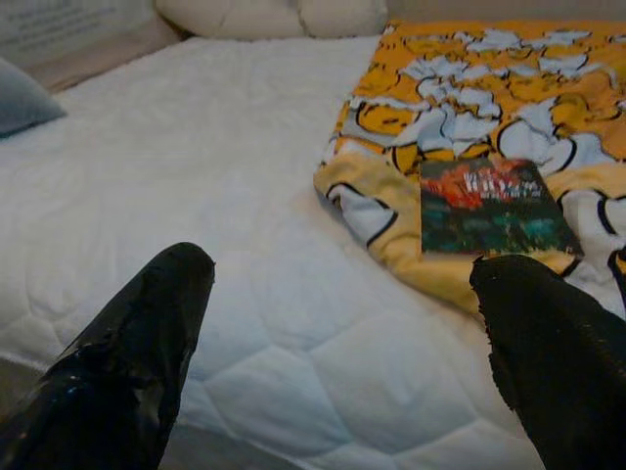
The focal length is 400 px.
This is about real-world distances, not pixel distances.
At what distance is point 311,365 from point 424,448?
0.369ft

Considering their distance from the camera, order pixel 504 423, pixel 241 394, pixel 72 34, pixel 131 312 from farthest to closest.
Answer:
pixel 72 34, pixel 241 394, pixel 504 423, pixel 131 312

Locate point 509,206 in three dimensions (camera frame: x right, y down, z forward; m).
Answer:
(0.214, -0.032, 0.428)

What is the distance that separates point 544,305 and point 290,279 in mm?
349

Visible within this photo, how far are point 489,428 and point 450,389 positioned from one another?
0.125 ft

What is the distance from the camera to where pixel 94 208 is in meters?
0.56

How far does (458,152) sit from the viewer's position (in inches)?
22.51

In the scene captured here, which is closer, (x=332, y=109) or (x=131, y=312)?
(x=131, y=312)

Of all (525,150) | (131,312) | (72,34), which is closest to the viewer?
(131,312)

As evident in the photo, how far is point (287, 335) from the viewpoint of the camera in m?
0.38

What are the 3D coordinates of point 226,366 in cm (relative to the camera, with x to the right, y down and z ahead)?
(-7.6, 12.2, 38.0)

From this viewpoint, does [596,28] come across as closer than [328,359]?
No

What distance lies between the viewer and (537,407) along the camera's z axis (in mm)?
76

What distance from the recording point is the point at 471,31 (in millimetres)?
1124

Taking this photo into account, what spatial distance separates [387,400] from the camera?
338 millimetres

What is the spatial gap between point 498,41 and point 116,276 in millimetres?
1074

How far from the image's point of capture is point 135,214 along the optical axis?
53.6 cm

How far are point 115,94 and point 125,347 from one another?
1.03m

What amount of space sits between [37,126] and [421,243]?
0.79 metres

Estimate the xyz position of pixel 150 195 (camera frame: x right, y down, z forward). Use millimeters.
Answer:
(-221, -57, 571)

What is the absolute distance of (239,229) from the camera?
49.0 centimetres

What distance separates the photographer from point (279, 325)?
15.20 inches

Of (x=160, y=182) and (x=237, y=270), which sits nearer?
(x=237, y=270)
